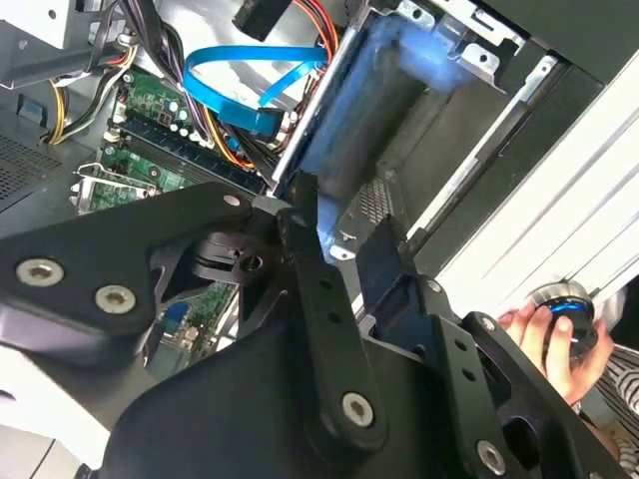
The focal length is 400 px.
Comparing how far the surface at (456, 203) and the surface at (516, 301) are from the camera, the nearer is the surface at (456, 203).
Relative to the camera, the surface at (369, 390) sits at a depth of 3 inches.
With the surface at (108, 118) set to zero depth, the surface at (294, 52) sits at -4 inches.
